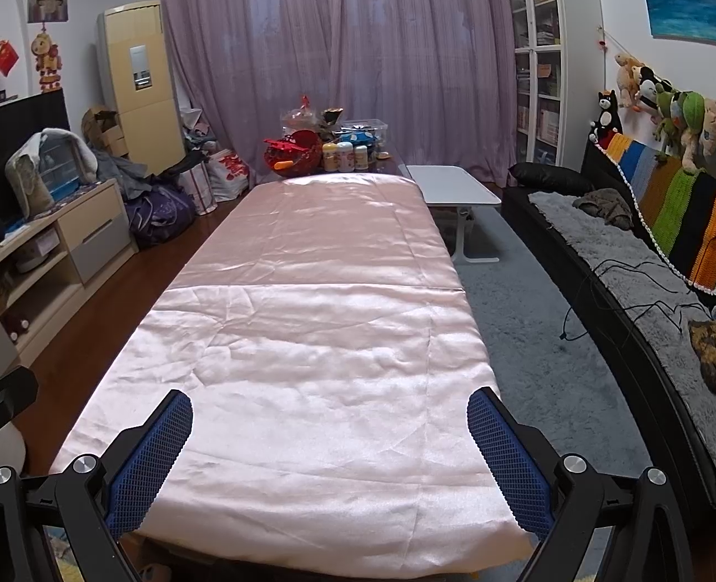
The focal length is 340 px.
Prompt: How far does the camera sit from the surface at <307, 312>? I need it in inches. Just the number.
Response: 19.7

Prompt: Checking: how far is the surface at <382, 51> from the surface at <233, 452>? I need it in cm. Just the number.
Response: 243.3

